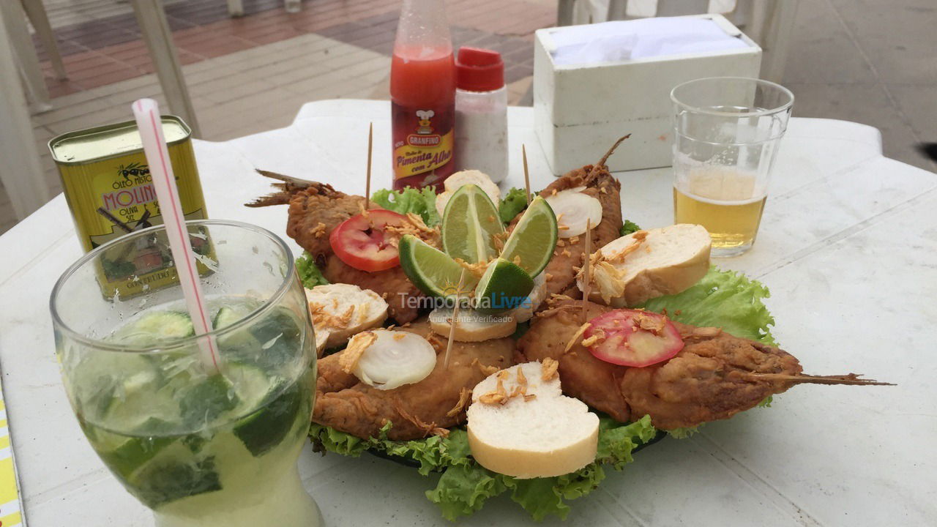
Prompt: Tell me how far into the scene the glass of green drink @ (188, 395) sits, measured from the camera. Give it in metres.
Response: 0.387 metres

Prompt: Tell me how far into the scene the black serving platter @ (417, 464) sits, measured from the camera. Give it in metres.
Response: 0.473 metres

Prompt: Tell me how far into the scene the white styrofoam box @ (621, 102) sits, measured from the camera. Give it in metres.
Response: 0.766 metres

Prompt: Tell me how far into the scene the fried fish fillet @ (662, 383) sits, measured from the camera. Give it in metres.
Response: 0.481 metres

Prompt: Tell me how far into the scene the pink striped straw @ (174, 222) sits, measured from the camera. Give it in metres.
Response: 0.366 metres

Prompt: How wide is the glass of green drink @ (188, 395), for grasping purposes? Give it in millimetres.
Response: 94 millimetres

